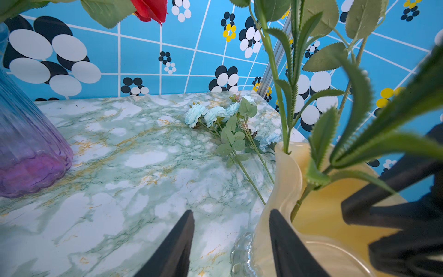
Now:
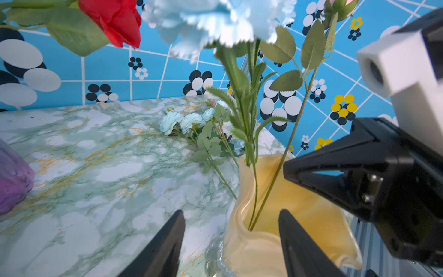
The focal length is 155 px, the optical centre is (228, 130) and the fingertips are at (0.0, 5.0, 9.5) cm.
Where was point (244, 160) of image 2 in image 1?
[281, 149]
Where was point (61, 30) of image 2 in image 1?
[92, 2]
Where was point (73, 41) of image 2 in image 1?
[103, 12]
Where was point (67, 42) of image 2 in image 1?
[98, 15]
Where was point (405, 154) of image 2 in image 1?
out of view
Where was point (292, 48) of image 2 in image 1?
[334, 17]
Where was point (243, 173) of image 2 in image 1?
[282, 163]
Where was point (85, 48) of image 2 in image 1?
[113, 19]
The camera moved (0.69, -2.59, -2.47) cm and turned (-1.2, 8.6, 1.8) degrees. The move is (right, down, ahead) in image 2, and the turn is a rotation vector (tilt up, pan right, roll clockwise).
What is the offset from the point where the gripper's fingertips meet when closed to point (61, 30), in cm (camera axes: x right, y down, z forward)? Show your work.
Same point in image 1: (92, 2)
Lens distortion: small
Without the rotation = (92, 2) rotated by (1.2, -8.6, -1.8) degrees = (35, -21)
Shift in y = -21 - 30 = -51 px
Pixels from centre = -21 - 130 = -151 px
Depth = (focal length · move down - pixels from centre · move ahead) / shift = (155 · (-2.59) - (-151) · (-2.47)) / (-51) = (-401.45 - 372.97) / (-51) = -774.42 / (-51) = 15.2 cm
Right of the camera ≈ -16.5 cm
Down from the camera ≈ -9.1 cm
Offset = (right, down, depth) - fingertips = (-16.5, -9.1, 15.2) - (0.0, 5.0, 9.5) = (-16.5, -14.1, 5.7) cm
Between the fingers? no
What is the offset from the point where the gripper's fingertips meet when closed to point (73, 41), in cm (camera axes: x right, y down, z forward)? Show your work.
Same point in image 1: (103, 12)
Lens distortion: small
Without the rotation = (103, 12) rotated by (1.2, -8.6, -1.8) degrees = (51, -7)
Shift in y = -7 - 41 = -48 px
Pixels from centre = -7 - 130 = -137 px
Depth = (focal length · move down - pixels from centre · move ahead) / shift = (155 · (-2.59) - (-137) · (-2.47)) / (-48) = (-401.45 - 338.39) / (-48) = -739.84 / (-48) = 15.4 cm
Right of the camera ≈ -15.5 cm
Down from the camera ≈ -8.3 cm
Offset = (right, down, depth) - fingertips = (-15.5, -8.3, 15.4) - (0.0, 5.0, 9.5) = (-15.5, -13.3, 5.9) cm
Between the fingers? no
